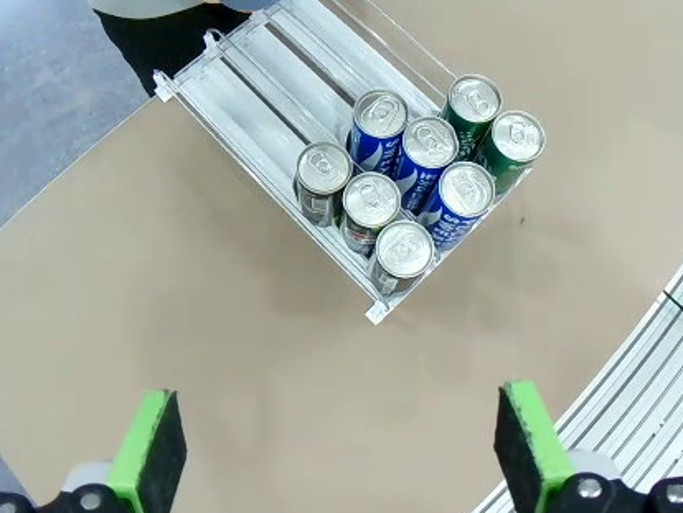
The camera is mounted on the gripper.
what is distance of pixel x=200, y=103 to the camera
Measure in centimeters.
The depth is 66.9 cm.
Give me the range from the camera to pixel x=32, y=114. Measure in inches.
Pixel x=32, y=114 sits about 63.9 in away.
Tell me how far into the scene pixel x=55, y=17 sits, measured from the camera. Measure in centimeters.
170.0 cm or so.
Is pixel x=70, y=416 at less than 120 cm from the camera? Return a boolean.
true
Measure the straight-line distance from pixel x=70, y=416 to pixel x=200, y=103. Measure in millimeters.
Around 390 mm, point to point.
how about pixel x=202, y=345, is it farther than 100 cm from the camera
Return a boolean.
false
